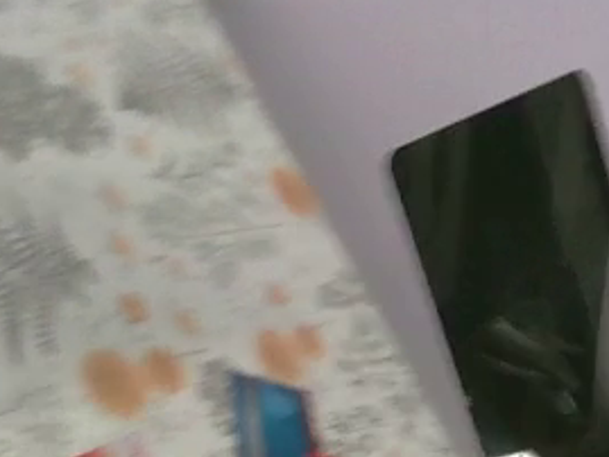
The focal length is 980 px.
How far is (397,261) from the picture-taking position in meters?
0.824

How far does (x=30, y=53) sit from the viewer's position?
0.615 metres

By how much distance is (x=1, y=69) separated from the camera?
58.3 cm

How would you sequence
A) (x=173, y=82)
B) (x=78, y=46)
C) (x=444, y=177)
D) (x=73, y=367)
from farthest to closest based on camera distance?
(x=173, y=82)
(x=78, y=46)
(x=73, y=367)
(x=444, y=177)

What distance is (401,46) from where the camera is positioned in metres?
0.813

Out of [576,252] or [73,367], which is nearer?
[576,252]

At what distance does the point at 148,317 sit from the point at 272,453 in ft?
0.354

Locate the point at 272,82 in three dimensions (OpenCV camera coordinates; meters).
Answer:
(-0.028, -0.126, 0.876)

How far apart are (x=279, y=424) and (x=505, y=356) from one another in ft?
1.480

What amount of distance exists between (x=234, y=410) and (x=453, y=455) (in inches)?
9.01

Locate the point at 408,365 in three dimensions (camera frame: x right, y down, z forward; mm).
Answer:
(81, 107, 755)

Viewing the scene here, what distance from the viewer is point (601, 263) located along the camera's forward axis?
0.160 metres

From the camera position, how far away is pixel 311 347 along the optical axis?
2.170 ft

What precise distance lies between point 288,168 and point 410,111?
11.5 cm

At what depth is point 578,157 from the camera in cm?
16.1

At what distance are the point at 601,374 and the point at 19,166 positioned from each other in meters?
0.445

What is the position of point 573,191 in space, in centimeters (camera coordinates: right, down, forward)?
(4.3, -0.6, 15.9)

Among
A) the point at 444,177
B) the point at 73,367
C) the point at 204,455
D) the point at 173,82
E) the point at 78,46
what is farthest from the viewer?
the point at 173,82

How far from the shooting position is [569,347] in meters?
0.154

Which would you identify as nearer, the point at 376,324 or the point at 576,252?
the point at 576,252

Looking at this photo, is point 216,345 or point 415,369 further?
point 415,369

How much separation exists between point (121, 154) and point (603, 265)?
49.4 centimetres

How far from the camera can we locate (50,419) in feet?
1.511
